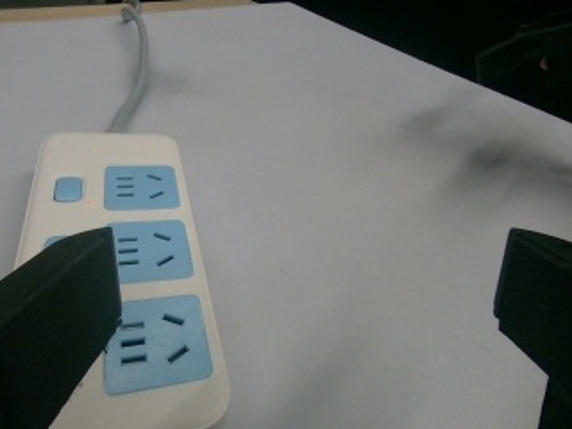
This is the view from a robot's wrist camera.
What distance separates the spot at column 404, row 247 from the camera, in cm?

Around 24.7 cm.

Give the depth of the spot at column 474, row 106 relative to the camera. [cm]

About 46.4 cm from the camera.

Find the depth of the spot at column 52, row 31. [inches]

I'd estimate 14.2 in.

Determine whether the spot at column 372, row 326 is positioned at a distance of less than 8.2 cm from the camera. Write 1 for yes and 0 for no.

0

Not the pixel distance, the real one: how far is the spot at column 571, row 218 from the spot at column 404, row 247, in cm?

It comes to 17.4 cm.

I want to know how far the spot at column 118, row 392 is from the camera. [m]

Depth: 0.119 m.

